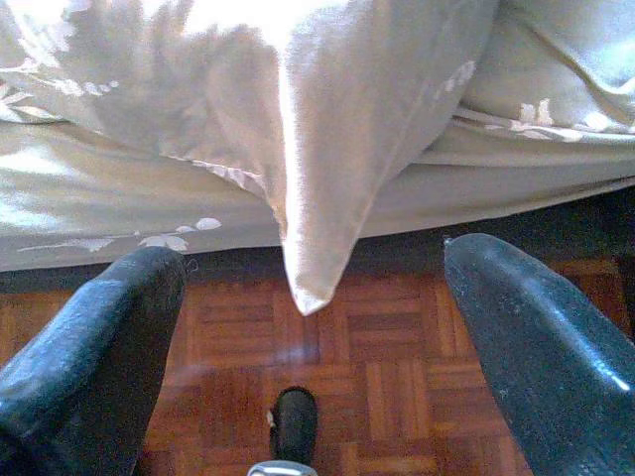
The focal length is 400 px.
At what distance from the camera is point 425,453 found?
0.667 m

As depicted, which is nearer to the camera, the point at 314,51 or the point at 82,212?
the point at 314,51

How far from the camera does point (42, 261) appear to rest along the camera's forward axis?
42.0cm

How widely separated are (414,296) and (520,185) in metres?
0.385

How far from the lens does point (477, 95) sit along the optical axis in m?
0.274

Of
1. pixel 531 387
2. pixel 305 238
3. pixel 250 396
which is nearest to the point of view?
pixel 531 387

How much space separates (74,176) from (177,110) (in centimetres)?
11.7

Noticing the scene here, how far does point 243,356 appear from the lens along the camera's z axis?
27.13 inches

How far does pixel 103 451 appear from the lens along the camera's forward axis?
0.207ft

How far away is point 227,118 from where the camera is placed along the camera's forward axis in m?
0.217

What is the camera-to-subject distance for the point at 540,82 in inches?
10.91

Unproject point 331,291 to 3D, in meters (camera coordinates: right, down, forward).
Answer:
(0.008, 0.031, 0.216)

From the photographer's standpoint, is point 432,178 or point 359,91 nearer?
point 359,91

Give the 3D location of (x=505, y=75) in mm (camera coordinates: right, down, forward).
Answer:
(129, -109, 275)

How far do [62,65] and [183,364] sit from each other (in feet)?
1.883

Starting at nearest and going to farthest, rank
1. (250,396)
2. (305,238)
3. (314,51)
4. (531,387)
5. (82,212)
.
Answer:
1. (531,387)
2. (314,51)
3. (305,238)
4. (82,212)
5. (250,396)

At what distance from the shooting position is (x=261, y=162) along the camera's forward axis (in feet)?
0.751

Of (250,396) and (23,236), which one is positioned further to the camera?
(250,396)

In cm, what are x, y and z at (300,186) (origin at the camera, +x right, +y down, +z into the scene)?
(-0.8, -2.1, 18.4)

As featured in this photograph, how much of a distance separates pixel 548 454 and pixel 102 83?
25.3 centimetres

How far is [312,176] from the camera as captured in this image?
182 millimetres

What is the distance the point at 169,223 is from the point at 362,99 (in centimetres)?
21.2
